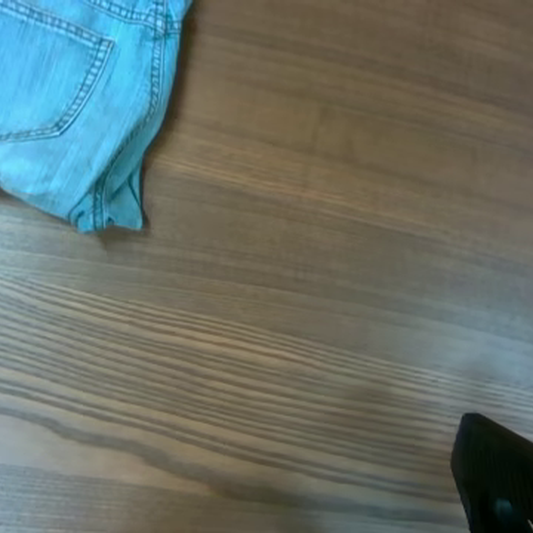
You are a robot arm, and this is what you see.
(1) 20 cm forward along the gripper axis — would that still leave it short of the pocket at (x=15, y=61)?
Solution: yes
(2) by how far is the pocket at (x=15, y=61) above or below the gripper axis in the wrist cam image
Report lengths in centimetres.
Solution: up 5.2 cm
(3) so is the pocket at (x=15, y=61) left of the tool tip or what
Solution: yes
